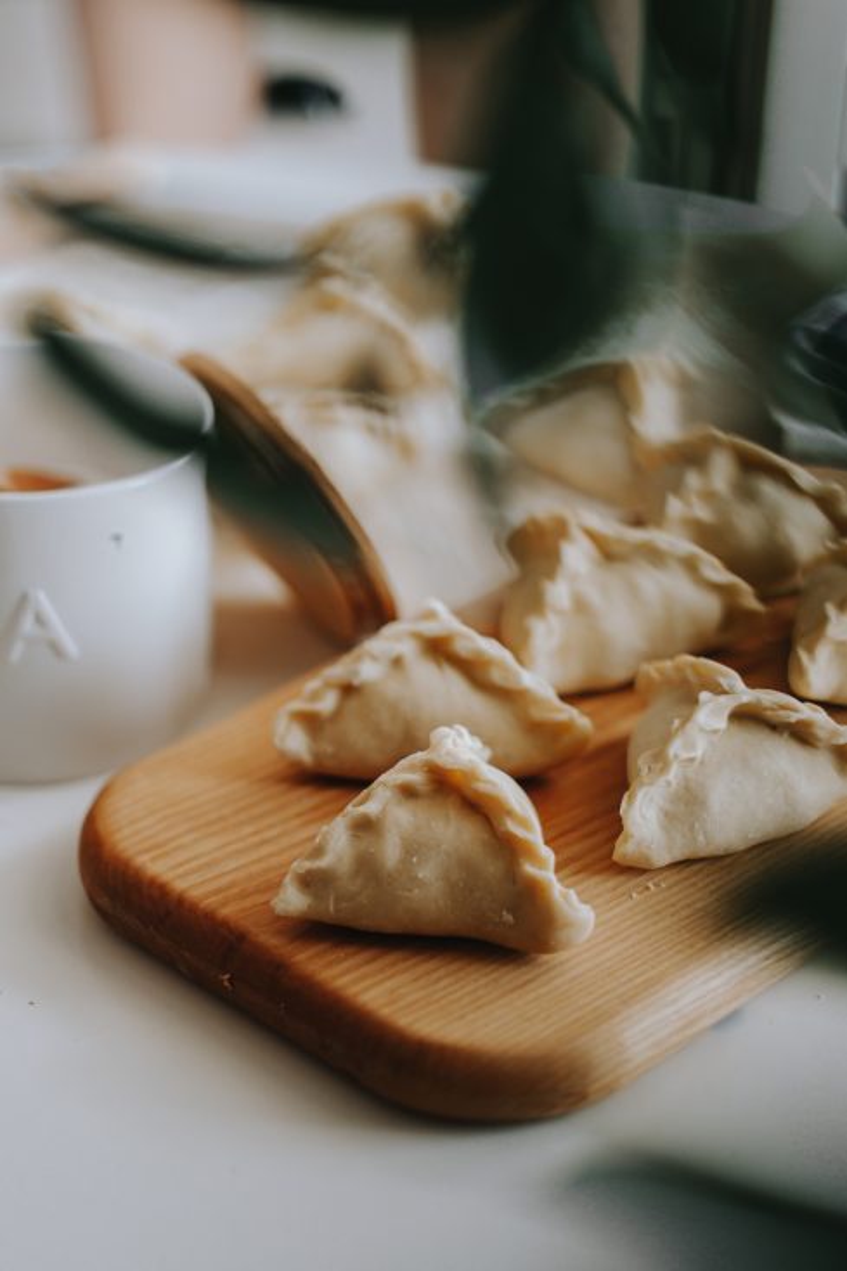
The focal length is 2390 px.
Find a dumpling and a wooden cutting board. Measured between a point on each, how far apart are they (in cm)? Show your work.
Dumpling: pixel (439, 856), depth ≈ 62.1 cm
Wooden cutting board: pixel (433, 991), depth ≈ 60.4 cm
Gap in the image plane ≈ 3.3 cm
Depth gap = 62.1 − 60.4 = 1.7 cm
Distance = √(gap in the image plane² + depth gap²) = √(3.3² + 1.7²) = 3.7 cm
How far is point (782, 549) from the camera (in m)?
0.76
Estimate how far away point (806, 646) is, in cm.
71.2
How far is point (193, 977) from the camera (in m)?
0.64
